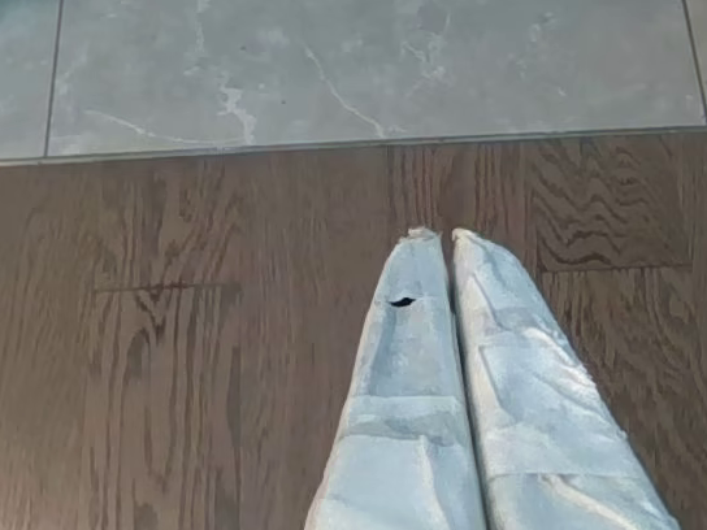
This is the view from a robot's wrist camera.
For this image, is point (333, 266) less than 100 cm away from the camera?
Yes
Which is farther out, point (328, 79) or point (4, 483)?
Point (328, 79)
Estimate the true distance between point (634, 196) and point (4, 483).
59.8 cm
Camera distance of point (590, 13)?
84.0 cm
Tell me the distance from the viewpoint to point (682, 279).
73.4 cm
How far are point (682, 279) and point (333, 266) from each other?
30.7 cm
Camera-to-point (634, 196) range?
76.5 cm
